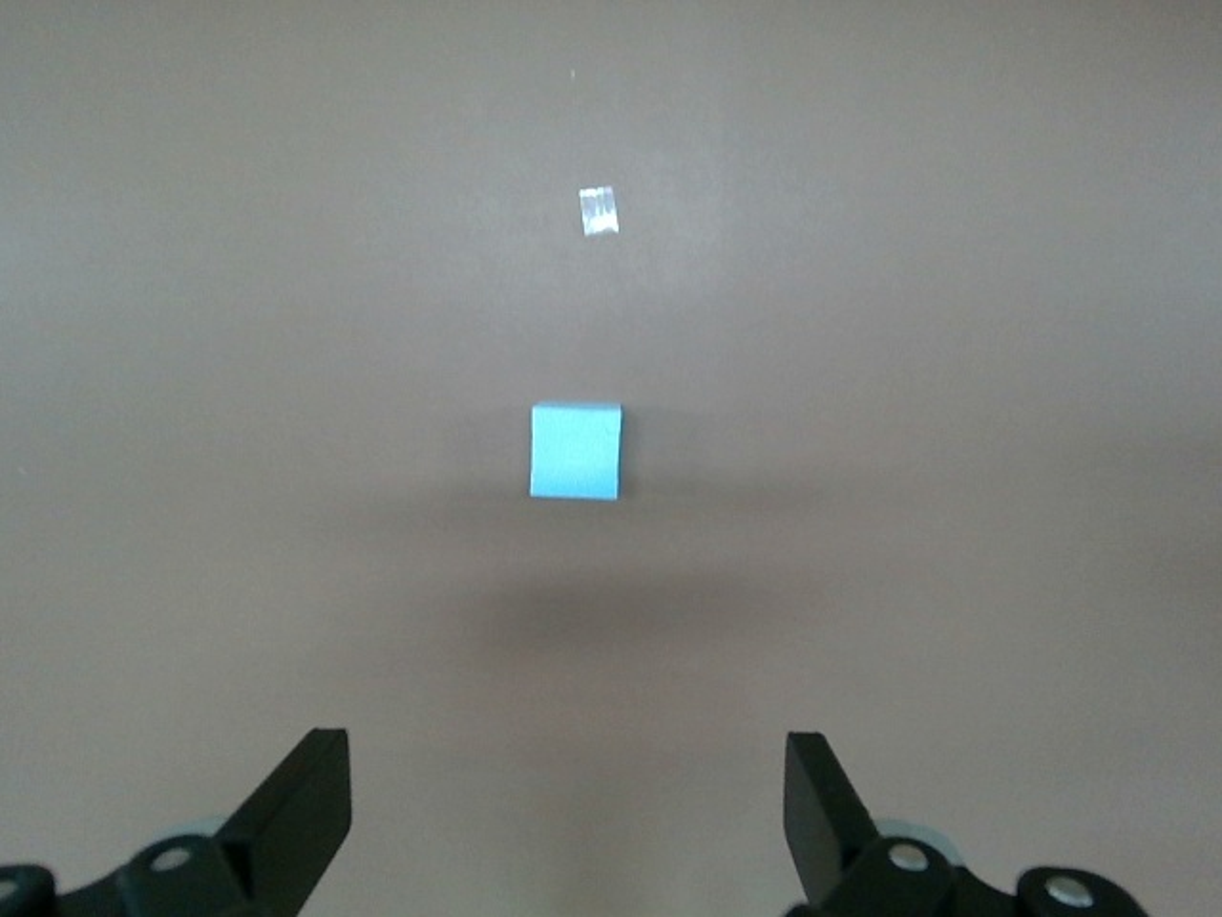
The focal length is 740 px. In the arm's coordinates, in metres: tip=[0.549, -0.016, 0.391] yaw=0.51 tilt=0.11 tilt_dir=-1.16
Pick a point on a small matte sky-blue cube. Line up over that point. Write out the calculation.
Small matte sky-blue cube: pixel (575, 438)
Going straight down, the gripper lands at: (608, 451)
Gap right in the picture ≈ -0.024 m
Gap up in the picture ≈ 0.010 m
Picture right, in the arm's axes = (cos(yaw), sin(yaw)) = (cos(0.51), sin(0.51)) = (0.873, 0.488)
Picture up, in the arm's axes = (-sin(yaw), cos(yaw)) = (-0.488, 0.873)
Move = gap right × picture right + gap up × picture up = -0.024 × (0.873, 0.488) + 0.010 × (-0.488, 0.873) = (-0.026, -0.003) m
New position = tip + move = (0.549, -0.016) + (-0.026, -0.003) = (0.523, -0.019) m
Length of the move = √((-0.026)² + (-0.003)²) = 0.026 m
Lined up to begin with (within 0.02 m)? 0.026 ≥ 0.02, so no
